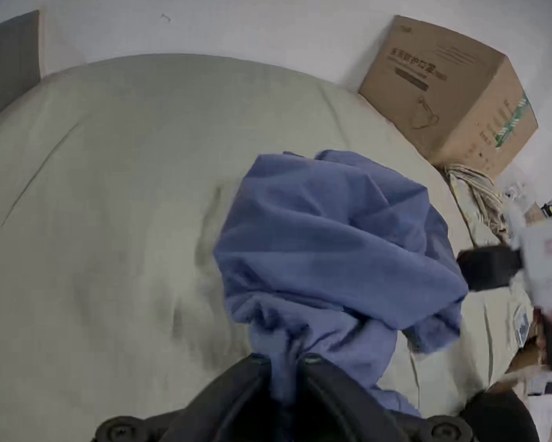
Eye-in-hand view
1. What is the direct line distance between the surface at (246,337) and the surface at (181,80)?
55.9 centimeters.
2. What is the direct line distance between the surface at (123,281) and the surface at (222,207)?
11.6 centimeters.
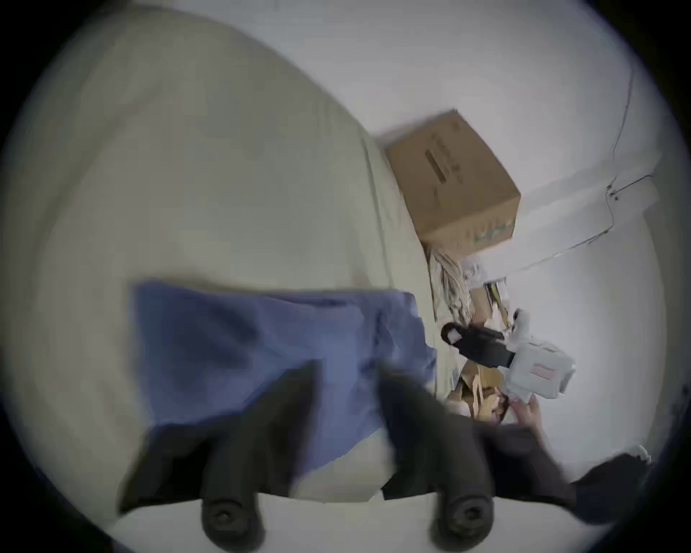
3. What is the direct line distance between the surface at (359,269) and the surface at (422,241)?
61.9 centimeters.
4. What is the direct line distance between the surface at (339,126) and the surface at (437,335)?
72.8 centimeters.
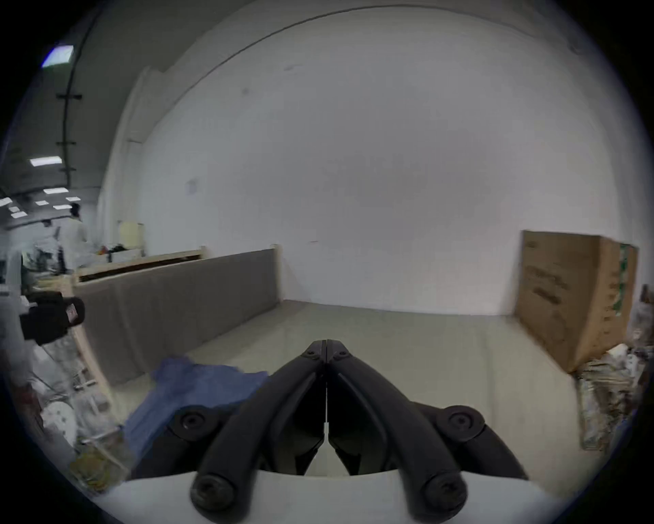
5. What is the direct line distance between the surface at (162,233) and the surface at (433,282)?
307.6 centimeters.
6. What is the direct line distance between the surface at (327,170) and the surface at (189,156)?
175.9 centimeters.
